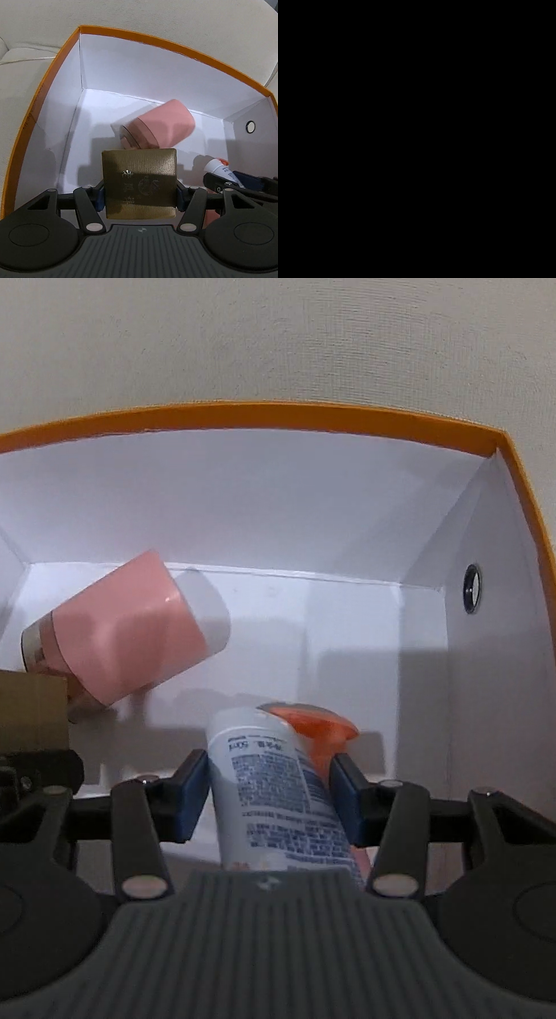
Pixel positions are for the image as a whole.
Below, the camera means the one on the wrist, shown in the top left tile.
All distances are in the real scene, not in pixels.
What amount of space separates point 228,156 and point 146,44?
24.2 centimetres

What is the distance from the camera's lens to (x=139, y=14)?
0.887 ft

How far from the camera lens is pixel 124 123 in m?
0.26

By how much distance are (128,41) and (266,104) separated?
242 millimetres

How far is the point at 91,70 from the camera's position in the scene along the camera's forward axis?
23.7cm

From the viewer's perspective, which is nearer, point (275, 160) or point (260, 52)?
point (275, 160)

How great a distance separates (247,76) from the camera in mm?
197

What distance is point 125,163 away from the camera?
13.0 centimetres

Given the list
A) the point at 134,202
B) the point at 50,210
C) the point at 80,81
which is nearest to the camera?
the point at 50,210

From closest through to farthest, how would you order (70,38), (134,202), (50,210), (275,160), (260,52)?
(50,210)
(134,202)
(70,38)
(275,160)
(260,52)

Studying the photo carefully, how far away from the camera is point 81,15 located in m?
0.27

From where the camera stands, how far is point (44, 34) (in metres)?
0.29

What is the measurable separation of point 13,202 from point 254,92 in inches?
13.58

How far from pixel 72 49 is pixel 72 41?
0.01 meters

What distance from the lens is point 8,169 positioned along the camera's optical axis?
0.08m

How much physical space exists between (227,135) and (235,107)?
5.9 cm

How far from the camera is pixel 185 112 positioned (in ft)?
0.73

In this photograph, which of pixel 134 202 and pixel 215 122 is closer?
pixel 134 202

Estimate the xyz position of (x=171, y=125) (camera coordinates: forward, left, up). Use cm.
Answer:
(21.3, -4.4, 1.8)

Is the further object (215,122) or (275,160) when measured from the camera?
(215,122)

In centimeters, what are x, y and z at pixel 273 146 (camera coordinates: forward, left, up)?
(18.2, -20.8, -1.0)

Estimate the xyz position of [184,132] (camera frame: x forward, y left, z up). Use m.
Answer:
(0.223, -0.065, 0.010)

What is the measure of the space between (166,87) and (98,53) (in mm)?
126
